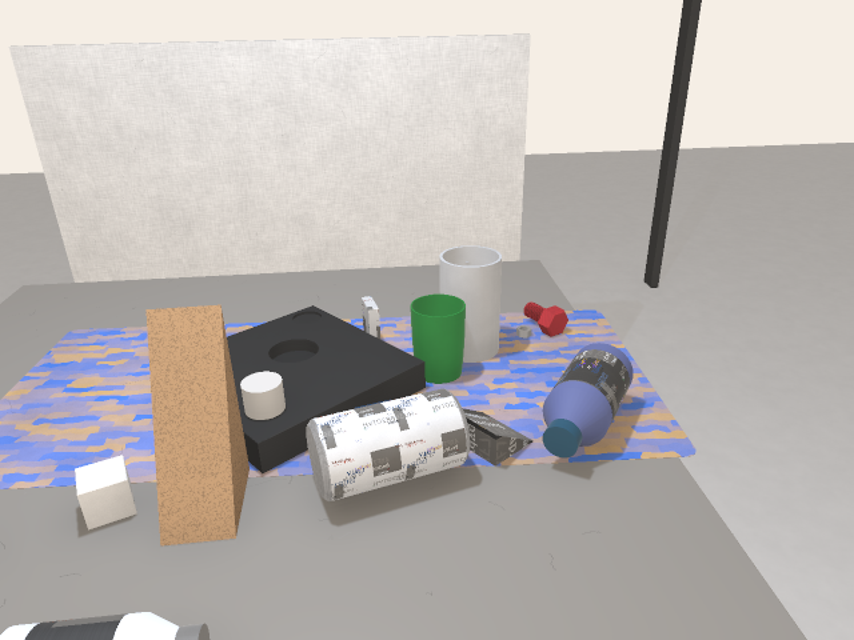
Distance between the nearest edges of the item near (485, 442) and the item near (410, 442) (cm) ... 0.6 cm
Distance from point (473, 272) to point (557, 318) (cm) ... 14.5 cm
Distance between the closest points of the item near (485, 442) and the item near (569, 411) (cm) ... 1.7 cm
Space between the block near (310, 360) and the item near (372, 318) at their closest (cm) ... 1.1 cm
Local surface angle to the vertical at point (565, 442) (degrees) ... 0°
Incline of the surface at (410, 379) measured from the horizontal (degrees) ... 90°
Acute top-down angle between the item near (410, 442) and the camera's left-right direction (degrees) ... 22°
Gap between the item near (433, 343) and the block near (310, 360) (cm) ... 0.5 cm
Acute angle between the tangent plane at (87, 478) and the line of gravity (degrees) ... 90°
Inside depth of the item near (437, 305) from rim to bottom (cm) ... 7.5 cm
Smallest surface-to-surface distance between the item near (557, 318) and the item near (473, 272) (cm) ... 5.5 cm
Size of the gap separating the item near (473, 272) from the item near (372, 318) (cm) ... 6.9 cm
